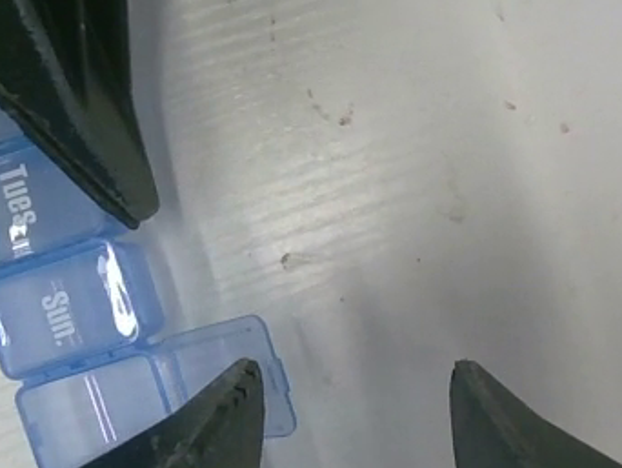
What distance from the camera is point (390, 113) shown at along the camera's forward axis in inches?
8.09

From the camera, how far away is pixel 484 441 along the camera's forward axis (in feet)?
0.348

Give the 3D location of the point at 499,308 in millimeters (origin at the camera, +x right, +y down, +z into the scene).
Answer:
(54, 21, 199)

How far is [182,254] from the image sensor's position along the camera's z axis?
210mm

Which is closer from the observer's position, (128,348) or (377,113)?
(128,348)

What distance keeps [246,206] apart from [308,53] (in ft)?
0.155

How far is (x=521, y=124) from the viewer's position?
0.202m

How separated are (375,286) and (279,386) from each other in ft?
0.131

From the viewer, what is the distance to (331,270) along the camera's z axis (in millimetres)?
205

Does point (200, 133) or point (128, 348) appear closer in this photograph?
point (128, 348)

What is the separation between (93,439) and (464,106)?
5.31 inches

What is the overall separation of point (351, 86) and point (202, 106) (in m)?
0.043

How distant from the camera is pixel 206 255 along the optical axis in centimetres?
20.9

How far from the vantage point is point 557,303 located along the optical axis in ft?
0.649

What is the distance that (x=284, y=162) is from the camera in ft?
0.682

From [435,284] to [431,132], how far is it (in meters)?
0.044

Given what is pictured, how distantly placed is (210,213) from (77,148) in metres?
0.056

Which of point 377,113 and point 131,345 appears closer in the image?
point 131,345

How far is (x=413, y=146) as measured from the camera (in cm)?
20.4

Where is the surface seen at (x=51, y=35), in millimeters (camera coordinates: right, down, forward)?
(-53, -41, 154)

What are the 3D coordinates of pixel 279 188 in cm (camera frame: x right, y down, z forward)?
(-0.9, -1.3, 20.8)
